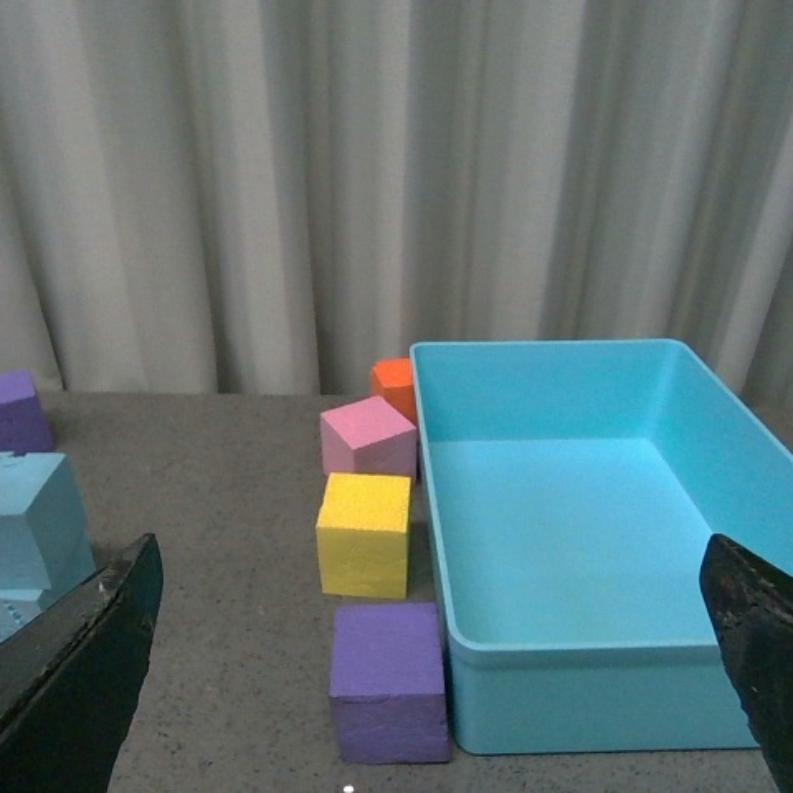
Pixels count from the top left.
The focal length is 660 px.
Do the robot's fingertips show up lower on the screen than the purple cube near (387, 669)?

no

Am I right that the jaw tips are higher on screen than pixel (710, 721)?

yes

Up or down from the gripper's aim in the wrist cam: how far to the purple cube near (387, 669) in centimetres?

down 22.0 centimetres

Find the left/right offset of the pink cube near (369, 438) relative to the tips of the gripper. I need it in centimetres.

left 0.5 centimetres

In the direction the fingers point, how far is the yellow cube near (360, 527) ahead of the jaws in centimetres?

25.4 centimetres

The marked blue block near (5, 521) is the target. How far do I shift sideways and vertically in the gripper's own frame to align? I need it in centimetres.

left 21.0 centimetres; down 17.1 centimetres

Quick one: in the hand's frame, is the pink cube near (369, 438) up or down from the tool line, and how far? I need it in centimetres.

down 21.5 centimetres

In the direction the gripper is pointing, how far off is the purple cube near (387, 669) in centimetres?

15.0 centimetres

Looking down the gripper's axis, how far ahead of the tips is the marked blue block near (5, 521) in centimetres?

20.8 centimetres

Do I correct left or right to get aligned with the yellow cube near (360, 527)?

left

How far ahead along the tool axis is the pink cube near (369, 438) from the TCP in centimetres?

36.3 centimetres

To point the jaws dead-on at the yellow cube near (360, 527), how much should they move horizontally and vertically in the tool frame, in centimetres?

left 1.1 centimetres; down 21.3 centimetres

